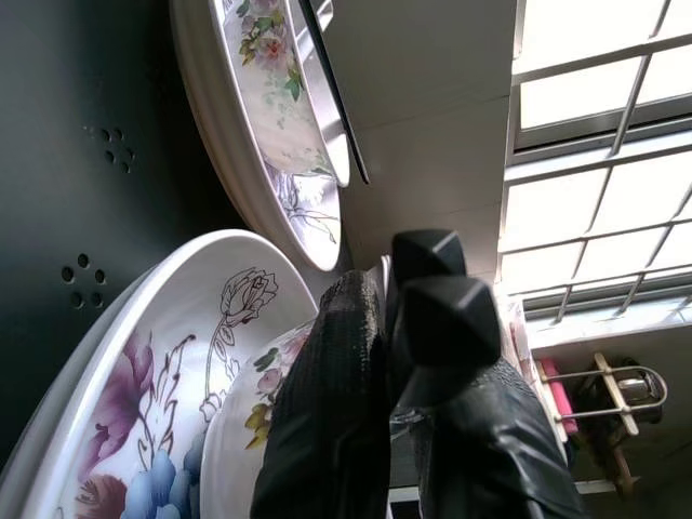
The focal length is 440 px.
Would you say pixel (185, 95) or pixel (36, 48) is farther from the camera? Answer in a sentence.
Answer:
Checking pixel (185, 95) against pixel (36, 48), the farther from the camera turns out to be pixel (185, 95).
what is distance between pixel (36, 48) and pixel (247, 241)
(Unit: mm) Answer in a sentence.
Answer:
The segment joining pixel (36, 48) and pixel (247, 241) has a length of 88 mm.
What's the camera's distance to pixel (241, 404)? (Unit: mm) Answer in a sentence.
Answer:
Relative to the camera, pixel (241, 404) sits at a depth of 150 mm.
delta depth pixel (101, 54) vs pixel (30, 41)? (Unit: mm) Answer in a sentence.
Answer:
Compared with pixel (30, 41), pixel (101, 54) is farther from the lens by 32 mm.
